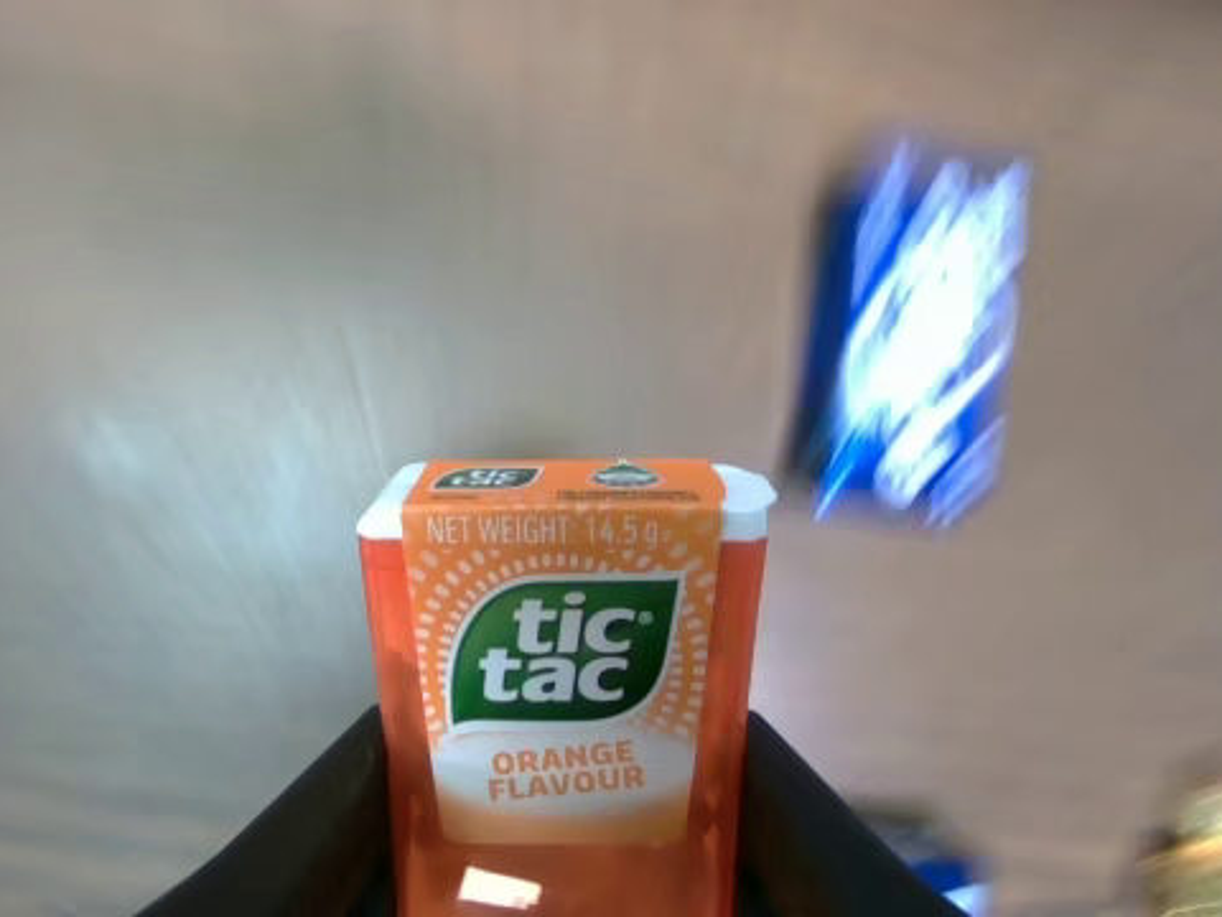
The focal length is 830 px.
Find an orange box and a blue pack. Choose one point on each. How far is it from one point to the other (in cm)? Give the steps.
Orange box: pixel (561, 571), depth: about 7.5 cm
Blue pack: pixel (902, 436), depth: about 22.1 cm
Difference in the image plane: about 9.5 cm
Depth difference = 22.1 - 7.5 = 14.6 cm
Distance = sqrt(difference in the image plane^2 + depth difference^2) = sqrt(9.5^2 + 14.6^2) = 17.4 cm
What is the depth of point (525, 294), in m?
0.212
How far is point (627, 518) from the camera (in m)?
0.073
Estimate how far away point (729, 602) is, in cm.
7.6
